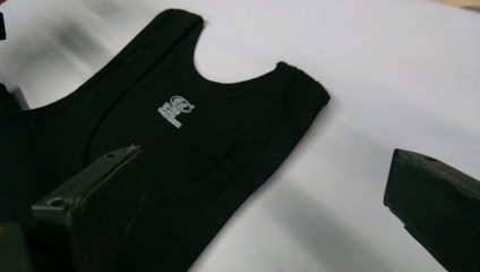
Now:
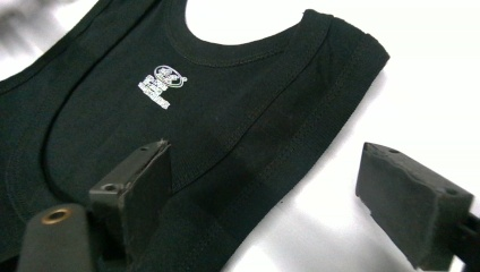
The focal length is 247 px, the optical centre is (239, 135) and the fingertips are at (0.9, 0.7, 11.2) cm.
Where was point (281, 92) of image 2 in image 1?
[259, 118]
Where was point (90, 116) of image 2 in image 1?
[121, 131]
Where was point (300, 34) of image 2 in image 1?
[274, 78]
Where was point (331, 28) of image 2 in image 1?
[294, 76]
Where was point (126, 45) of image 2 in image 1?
[148, 79]
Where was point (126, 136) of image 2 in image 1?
[148, 147]
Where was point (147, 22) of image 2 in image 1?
[165, 62]
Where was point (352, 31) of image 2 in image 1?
[308, 79]
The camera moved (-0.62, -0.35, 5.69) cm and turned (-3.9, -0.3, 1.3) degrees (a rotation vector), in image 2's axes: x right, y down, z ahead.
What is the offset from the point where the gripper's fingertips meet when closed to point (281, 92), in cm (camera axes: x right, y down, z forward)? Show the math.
In image 1: (259, 118)
Lens distortion: small
Without the rotation = (259, 118) rotated by (3.9, 0.3, -1.3) degrees = (260, 101)
Parallax in x = 260 - 281 = -21 px
Pixels from centre = 260 - 239 = 21 px
Depth = (focal length * move right - pixels from centre * move ahead) / parallax = (247 * (-0.62) - 21 * 5.69) / (-21) = (-153.14 - 119.49) / (-21) = -272.63 / (-21) = 13.0 cm
Right of the camera = (x - centre x) * depth / focal length = (281 - 239) * 13.0 / 247 = 2.2 cm
Down from the camera = (y - centre y) * depth / focal length = (92 - 135) * 13.0 / 247 = -2.3 cm
From the fingertips = (right, down, depth) - fingertips = (2.2, -2.3, 13.0) - (0.9, 0.7, 11.2) = (1.3, -3.0, 1.8) cm
Would the fingertips close on that exact spot? no
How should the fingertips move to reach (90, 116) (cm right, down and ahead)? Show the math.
In image 1: (121, 131)
Lens distortion: small
Without the rotation = (121, 131) rotated by (3.9, 0.3, -1.3) degrees = (122, 117)
Parallax in x = 122 - 90 = 32 px
Pixels from centre = 122 - 239 = -117 px
Depth = (focal length * move right - pixels from centre * move ahead) / parallax = (247 * (-0.62) - (-117) * 5.69) / 32 = (-153.14 - (-665.73)) / 32 = 512.59 / 32 = 16.0 cm
Right of the camera ≈ -9.8 cm
Down from the camera ≈ -1.3 cm
From the fingertips = (right, down, depth) - fingertips = (-9.8, -1.3, 16.0) - (0.9, 0.7, 11.2) = (-10.7, -2.0, 4.8) cm
Would the fingertips close on that exact spot? no
